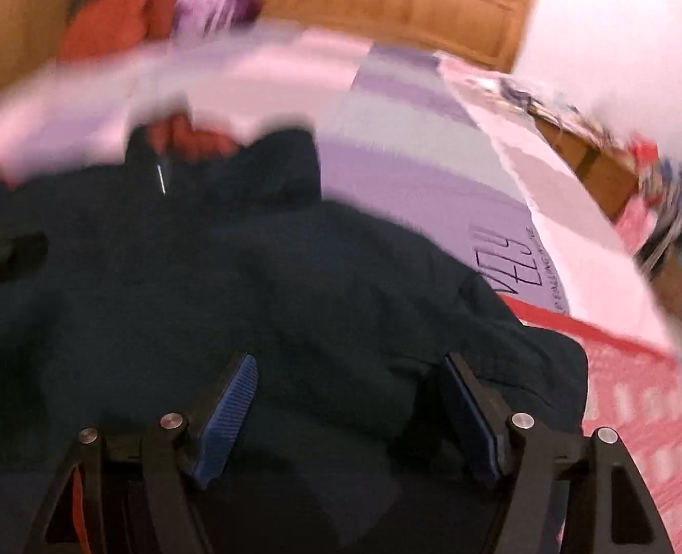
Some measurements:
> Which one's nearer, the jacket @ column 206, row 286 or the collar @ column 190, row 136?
Going with the jacket.
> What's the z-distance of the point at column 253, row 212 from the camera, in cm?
Roughly 21.1 centimeters from the viewpoint.
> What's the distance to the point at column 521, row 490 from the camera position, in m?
Its depth is about 0.046 meters.
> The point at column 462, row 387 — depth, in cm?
9.2 centimeters.
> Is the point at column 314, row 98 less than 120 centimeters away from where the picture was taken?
yes
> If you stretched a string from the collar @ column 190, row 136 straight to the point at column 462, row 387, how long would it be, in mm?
~327 millimeters
